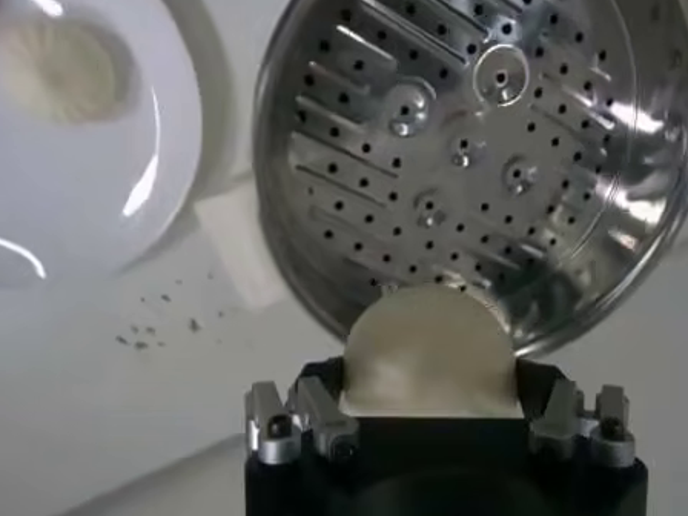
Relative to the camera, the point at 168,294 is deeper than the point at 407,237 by 14.7 centimeters.
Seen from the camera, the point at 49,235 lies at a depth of 48.1 centimeters.
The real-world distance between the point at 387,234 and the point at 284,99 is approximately 12.2 centimeters.
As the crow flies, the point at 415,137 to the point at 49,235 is 34.4 centimeters.
